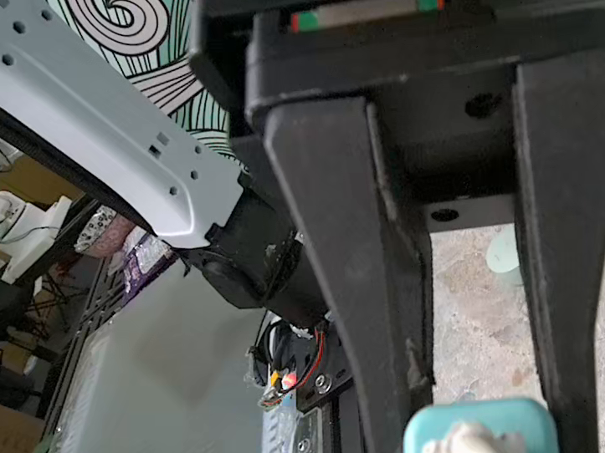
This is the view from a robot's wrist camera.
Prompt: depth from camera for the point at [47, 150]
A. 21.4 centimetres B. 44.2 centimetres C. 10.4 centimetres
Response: B. 44.2 centimetres

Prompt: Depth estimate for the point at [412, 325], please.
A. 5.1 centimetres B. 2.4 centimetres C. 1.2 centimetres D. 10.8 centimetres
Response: D. 10.8 centimetres

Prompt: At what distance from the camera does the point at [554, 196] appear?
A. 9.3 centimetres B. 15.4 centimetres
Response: A. 9.3 centimetres

